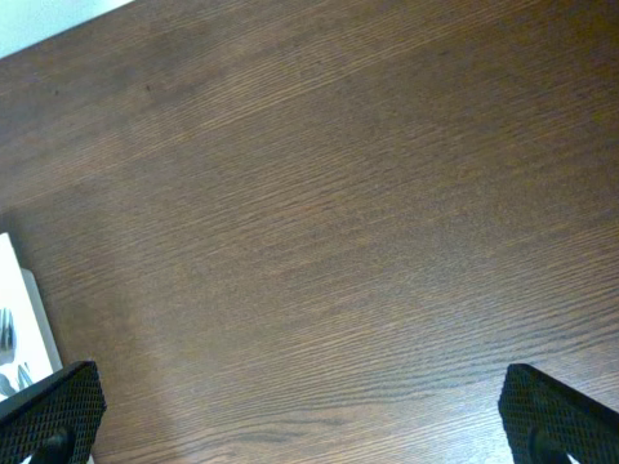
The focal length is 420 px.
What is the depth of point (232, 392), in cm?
35.4
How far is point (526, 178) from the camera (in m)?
0.335
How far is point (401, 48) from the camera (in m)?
0.356
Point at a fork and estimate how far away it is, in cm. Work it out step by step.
Position in the image: (4, 334)
Endpoints: (2, 308), (2, 393)
Size in the image = 393 - 308 = 85 px
Actual size ≈ 7.3 cm
Depth = focal length × actual size / size in the image = 420 × 7.3 / 85 = 36.1 cm
